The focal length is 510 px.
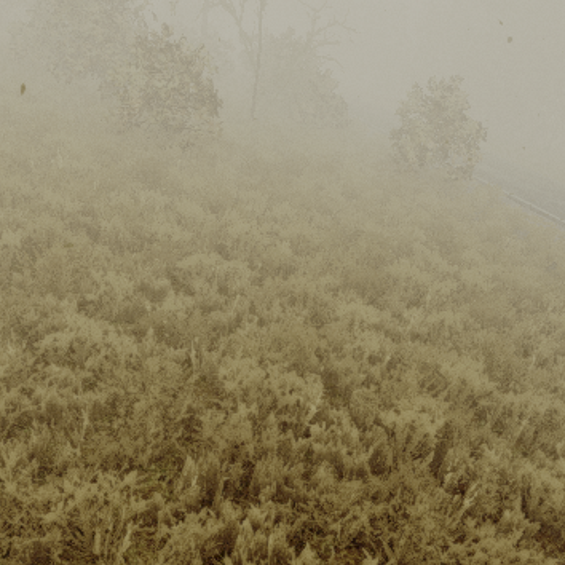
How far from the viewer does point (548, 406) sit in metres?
5.26

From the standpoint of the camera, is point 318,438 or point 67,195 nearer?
point 318,438

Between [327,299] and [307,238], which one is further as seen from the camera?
[307,238]

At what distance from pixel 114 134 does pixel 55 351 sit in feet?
29.8

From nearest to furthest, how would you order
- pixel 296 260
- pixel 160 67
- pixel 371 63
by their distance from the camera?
pixel 296 260 → pixel 160 67 → pixel 371 63

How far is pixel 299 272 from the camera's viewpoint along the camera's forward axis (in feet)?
26.0

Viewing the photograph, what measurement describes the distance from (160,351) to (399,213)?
7.49 meters

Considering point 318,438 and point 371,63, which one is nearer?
point 318,438

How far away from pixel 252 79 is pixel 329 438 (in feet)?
93.0

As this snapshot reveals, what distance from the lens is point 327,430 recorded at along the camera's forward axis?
473 centimetres

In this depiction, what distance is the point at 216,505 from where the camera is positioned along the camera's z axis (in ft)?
12.7

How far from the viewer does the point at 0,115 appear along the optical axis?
12529mm

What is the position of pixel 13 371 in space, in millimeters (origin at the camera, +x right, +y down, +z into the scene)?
(-2198, 767, 4752)

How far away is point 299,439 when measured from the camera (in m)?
4.51

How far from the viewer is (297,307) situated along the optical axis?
22.1 feet

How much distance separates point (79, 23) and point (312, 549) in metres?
15.9

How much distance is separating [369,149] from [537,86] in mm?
24983

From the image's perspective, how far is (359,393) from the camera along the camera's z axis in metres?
5.41

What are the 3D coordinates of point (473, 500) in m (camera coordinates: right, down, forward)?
(1.68, 1.93, 4.18)

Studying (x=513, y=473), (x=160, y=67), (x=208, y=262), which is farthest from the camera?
(x=160, y=67)

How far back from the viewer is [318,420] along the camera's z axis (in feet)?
17.0
